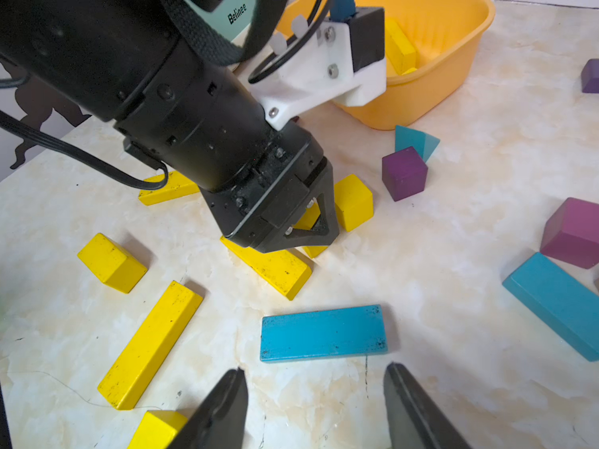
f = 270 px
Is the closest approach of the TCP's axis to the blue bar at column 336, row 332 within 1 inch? No.
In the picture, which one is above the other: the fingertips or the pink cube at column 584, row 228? The pink cube at column 584, row 228 appears above the fingertips in the picture.
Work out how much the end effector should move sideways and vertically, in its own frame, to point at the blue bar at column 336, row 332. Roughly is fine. In the end effector's frame, pointing the fingers straight at the blue bar at column 336, row 332 calls for a shift of 1 inch to the right and 2 inches down.
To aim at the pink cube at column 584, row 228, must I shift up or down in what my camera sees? Up, in its own frame.
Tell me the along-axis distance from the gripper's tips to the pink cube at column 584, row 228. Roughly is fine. 4 inches more.
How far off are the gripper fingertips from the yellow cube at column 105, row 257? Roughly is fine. 10 inches away.
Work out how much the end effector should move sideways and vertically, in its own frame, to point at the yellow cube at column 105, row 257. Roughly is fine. The in-plane displacement from the gripper axis to the yellow cube at column 105, row 257 amounts to 8 inches to the left and 2 inches down.
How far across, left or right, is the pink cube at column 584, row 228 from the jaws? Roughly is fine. Roughly 7 inches to the right for the pink cube at column 584, row 228.
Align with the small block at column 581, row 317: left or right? I'd say right.
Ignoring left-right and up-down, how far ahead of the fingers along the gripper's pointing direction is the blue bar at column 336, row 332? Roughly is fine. That'd be 3 inches.
